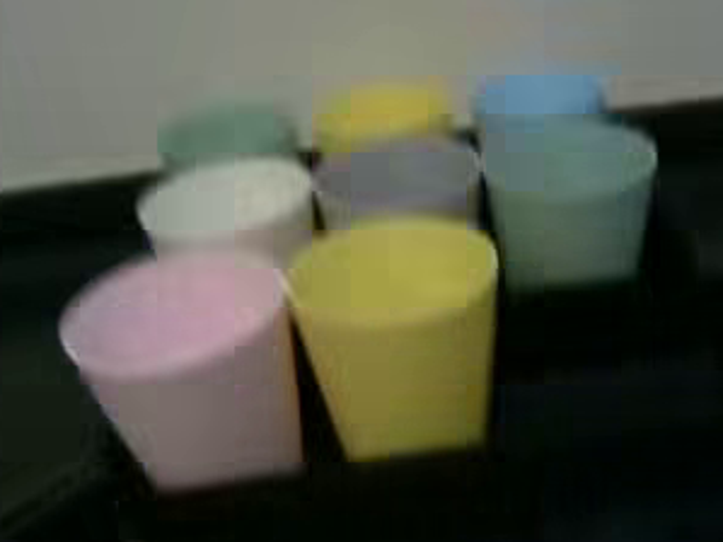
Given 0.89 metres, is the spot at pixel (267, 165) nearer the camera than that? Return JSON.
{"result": true}
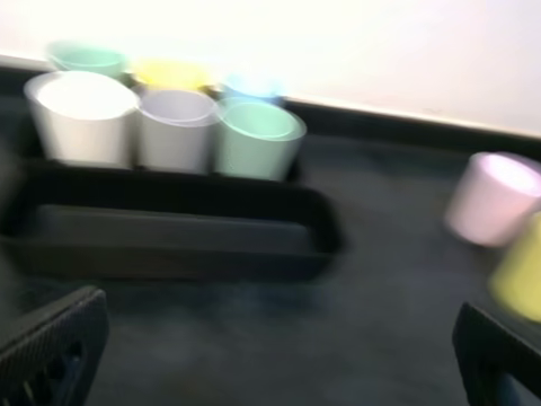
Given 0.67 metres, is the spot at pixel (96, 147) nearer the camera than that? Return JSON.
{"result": true}
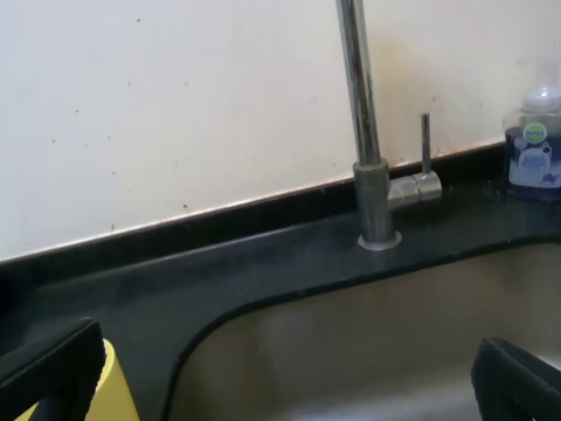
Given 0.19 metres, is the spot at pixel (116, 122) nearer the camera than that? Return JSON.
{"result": false}
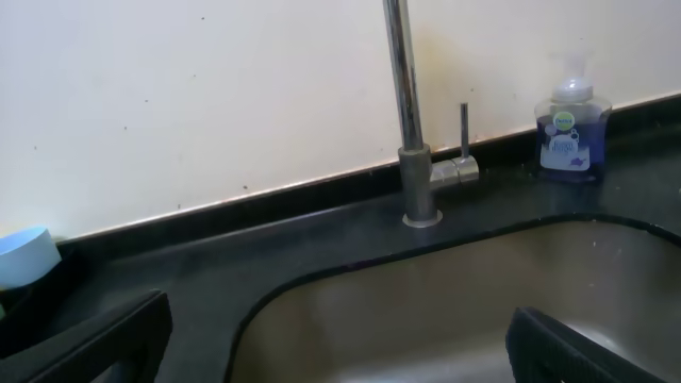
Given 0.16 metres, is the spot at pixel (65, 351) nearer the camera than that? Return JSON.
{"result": true}
